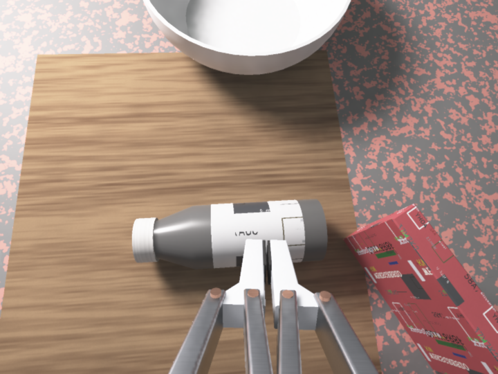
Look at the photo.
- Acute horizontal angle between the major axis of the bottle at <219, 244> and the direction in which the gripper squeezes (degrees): 6
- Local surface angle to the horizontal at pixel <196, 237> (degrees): 9
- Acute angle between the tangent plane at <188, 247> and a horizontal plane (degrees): 32
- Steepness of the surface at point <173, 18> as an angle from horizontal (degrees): 43
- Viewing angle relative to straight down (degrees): 18
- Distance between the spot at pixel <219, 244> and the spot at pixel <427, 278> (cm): 12.1
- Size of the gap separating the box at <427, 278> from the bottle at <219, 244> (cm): 2.5
